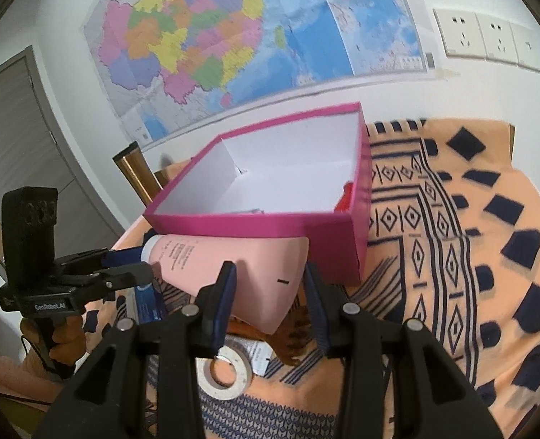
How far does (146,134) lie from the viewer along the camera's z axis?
629 millimetres

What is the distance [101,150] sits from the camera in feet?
2.83

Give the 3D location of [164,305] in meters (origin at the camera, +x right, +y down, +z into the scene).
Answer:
(-0.153, 0.126, 0.279)

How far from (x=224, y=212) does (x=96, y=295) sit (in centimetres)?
29.5

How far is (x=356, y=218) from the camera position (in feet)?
0.54

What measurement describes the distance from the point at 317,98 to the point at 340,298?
0.38 m

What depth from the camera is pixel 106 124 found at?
0.69 meters

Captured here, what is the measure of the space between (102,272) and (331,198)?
29.8 cm

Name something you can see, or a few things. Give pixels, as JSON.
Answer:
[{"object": "table", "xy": [492, 238]}]

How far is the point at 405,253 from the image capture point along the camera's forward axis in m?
0.21

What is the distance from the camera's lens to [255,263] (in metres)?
0.12

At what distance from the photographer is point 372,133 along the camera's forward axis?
32.6 cm

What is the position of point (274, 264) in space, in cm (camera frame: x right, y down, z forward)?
(0.2, 2.5, 12.1)

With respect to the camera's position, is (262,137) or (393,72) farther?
(262,137)

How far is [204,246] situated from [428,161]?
365 millimetres

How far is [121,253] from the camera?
0.639 feet

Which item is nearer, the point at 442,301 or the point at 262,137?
the point at 442,301

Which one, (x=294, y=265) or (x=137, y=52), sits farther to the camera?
(x=137, y=52)
